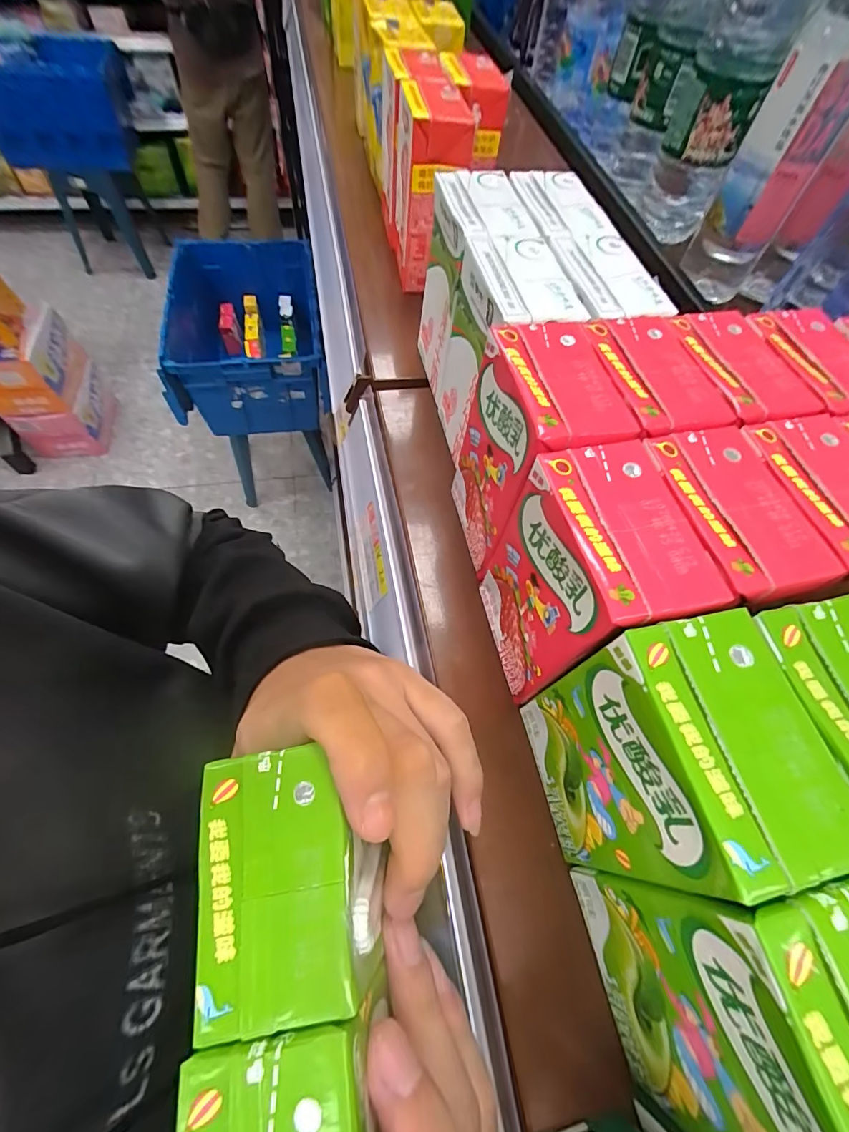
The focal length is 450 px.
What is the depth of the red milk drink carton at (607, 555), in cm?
18.2
